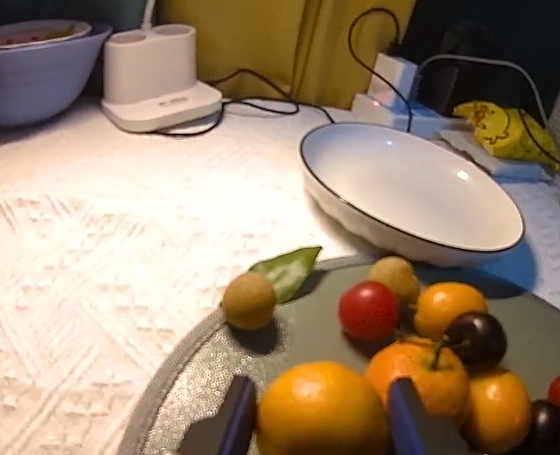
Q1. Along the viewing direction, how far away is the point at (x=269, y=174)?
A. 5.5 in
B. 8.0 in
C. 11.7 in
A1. C.

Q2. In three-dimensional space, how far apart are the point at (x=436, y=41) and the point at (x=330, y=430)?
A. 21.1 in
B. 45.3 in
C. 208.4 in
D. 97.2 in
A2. A.

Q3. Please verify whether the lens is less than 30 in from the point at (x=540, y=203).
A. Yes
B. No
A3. A.

